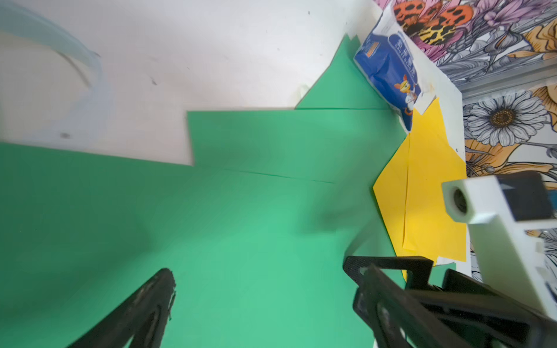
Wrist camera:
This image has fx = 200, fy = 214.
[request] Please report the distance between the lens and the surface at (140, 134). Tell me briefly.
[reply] Approximately 0.112 meters.
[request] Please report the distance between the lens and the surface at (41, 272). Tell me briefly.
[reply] Approximately 0.088 meters.
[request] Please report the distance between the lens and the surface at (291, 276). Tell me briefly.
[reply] Approximately 0.171 meters.
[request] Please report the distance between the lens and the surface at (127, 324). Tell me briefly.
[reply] Approximately 0.065 meters.
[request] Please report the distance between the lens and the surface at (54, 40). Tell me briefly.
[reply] Approximately 0.092 meters.
